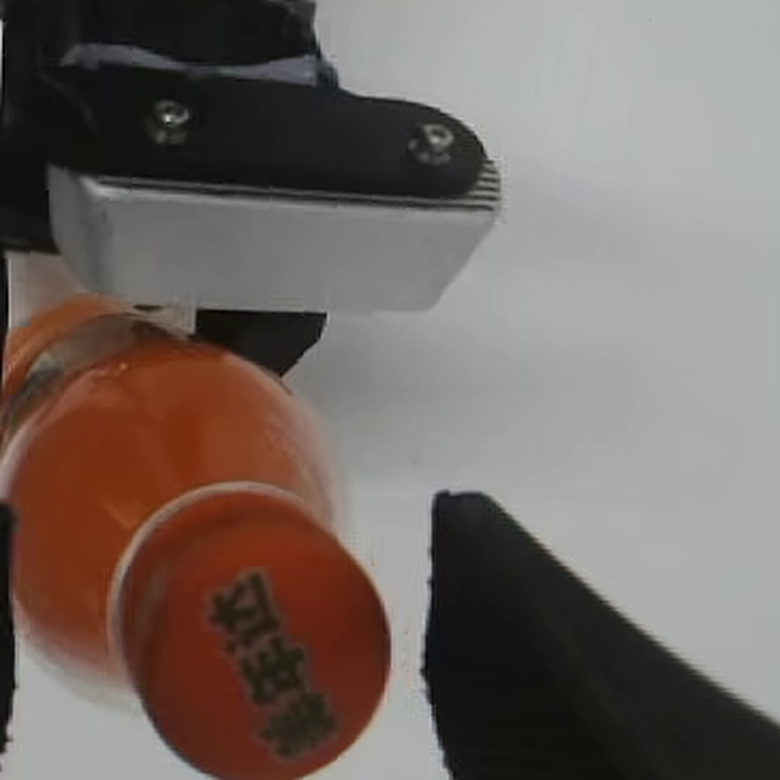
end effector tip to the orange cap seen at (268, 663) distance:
11 mm
